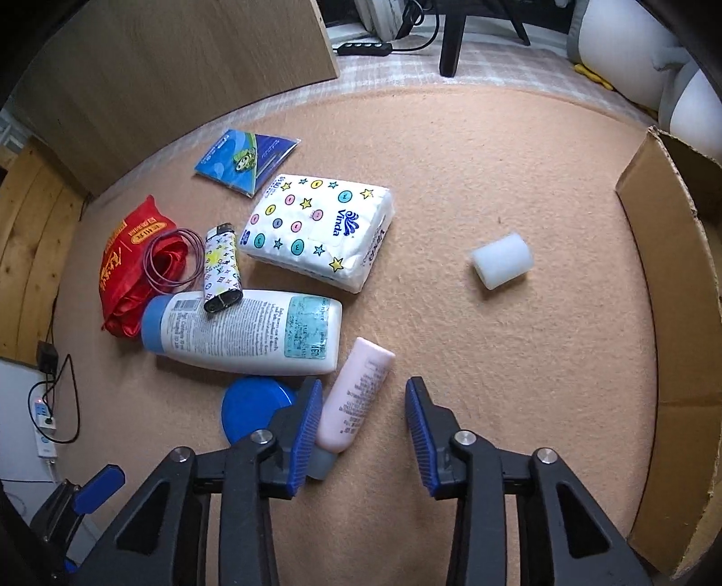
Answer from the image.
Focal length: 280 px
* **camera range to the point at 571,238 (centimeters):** 12.5
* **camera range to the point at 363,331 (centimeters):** 14.2
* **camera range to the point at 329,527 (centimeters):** 11.9
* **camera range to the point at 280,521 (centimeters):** 12.5
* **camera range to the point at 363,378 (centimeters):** 11.8
